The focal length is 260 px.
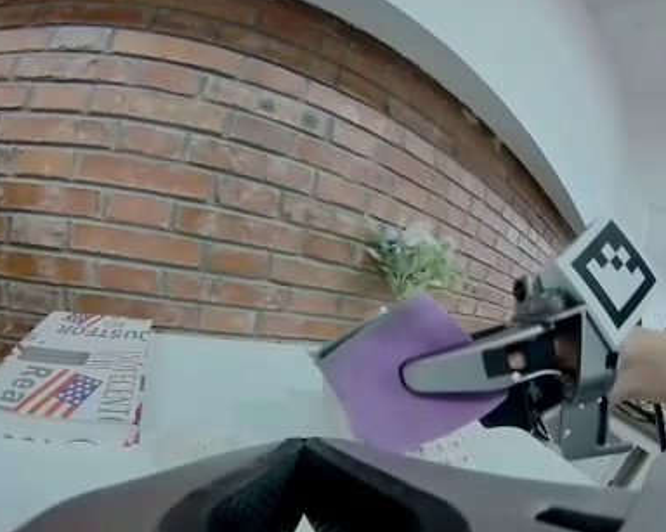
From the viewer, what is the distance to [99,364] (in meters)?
0.214

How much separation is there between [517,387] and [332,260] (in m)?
0.431

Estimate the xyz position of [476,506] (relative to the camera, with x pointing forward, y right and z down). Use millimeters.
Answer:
(44, 38, 56)

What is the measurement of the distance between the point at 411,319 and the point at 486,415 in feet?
0.346

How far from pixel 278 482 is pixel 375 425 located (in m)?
0.147

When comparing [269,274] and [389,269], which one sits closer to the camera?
[269,274]

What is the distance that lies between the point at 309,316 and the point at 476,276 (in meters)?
0.594

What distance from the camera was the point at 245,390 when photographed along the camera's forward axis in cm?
32.2

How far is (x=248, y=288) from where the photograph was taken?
0.483 metres

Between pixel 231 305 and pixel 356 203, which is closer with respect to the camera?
pixel 231 305

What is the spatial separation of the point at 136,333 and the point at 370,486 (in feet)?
1.289

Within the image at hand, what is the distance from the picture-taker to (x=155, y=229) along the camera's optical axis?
38.8 cm

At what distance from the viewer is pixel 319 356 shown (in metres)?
0.209

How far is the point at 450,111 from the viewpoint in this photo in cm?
66.5

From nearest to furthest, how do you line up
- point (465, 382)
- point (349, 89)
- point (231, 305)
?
point (465, 382), point (231, 305), point (349, 89)

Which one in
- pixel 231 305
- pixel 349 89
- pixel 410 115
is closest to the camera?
pixel 231 305

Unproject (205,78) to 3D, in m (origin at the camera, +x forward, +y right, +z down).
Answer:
(0.389, -0.208, -0.338)

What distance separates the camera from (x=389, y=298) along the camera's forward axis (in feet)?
2.153

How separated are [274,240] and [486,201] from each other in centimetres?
68.6

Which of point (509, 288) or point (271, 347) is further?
point (509, 288)

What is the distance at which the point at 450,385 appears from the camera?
0.535 ft

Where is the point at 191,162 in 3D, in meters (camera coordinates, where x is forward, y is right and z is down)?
(0.403, -0.233, -0.185)

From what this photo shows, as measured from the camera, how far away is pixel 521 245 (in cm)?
95.9
